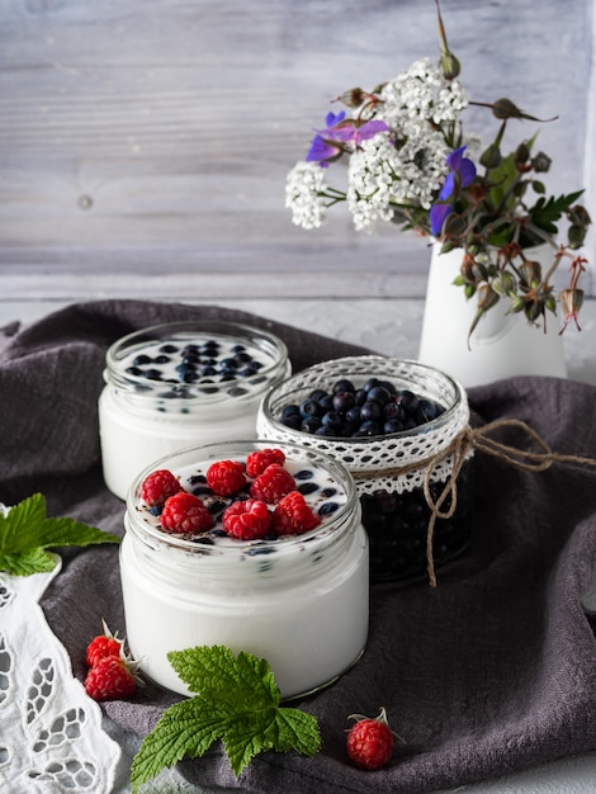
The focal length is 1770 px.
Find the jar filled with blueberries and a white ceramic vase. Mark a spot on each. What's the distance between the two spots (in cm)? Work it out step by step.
Jar filled with blueberries: at (384, 449), depth ≈ 70.8 cm
White ceramic vase: at (490, 334), depth ≈ 83.9 cm
Offset in the image plane ≈ 7.6 cm
Depth offset = 83.9 − 70.8 = 13.1 cm
Distance = √(offset in the image plane² + depth offset²) = √(7.6² + 13.1²) = 15.1 cm
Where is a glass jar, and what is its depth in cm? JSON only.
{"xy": [250, 582], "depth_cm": 63.7}
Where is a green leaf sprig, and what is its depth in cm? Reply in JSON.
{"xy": [225, 714], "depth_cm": 62.1}
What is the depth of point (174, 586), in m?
0.650
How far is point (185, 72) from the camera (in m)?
1.060
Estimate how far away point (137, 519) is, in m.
0.658
